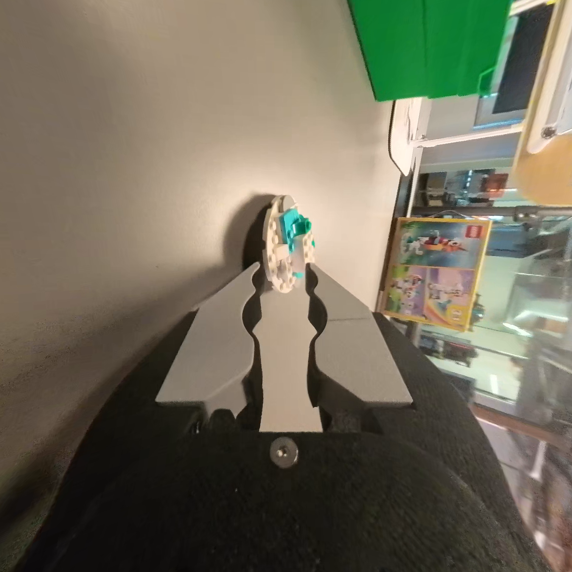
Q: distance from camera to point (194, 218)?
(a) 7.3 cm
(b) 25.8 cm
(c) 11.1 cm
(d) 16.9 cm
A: c
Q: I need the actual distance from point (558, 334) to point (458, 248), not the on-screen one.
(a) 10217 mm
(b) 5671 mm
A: b
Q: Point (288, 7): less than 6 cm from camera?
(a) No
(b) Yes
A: a
